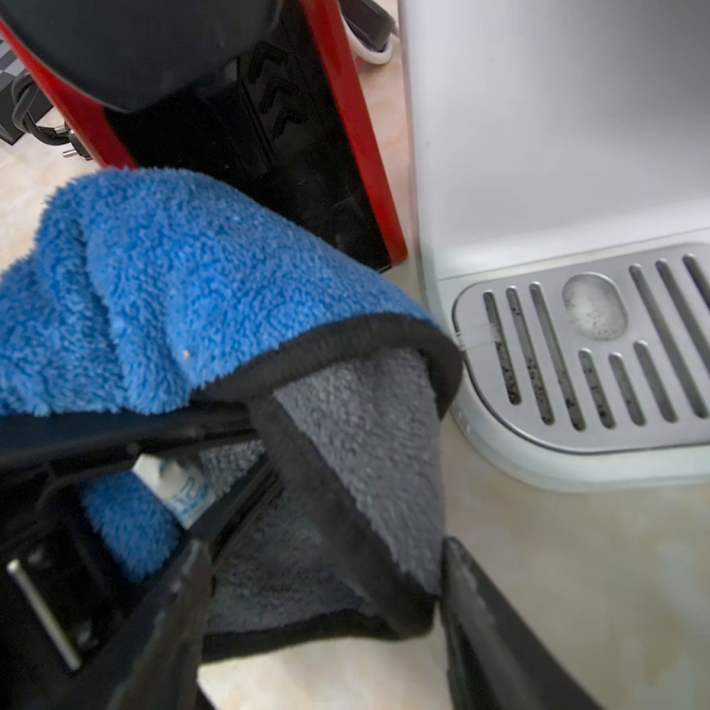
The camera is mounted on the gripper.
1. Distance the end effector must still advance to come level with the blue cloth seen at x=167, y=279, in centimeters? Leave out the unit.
2
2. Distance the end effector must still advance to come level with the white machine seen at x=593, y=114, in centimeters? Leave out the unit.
9
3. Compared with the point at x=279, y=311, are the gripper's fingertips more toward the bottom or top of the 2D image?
bottom
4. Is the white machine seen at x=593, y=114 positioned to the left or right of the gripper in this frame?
right
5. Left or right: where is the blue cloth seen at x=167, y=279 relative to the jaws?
left
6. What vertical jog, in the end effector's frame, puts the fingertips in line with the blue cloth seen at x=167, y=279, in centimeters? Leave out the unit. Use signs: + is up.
6
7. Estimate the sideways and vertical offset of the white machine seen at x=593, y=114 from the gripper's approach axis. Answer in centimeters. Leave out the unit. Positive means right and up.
9, 9
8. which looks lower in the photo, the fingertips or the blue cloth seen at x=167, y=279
the fingertips
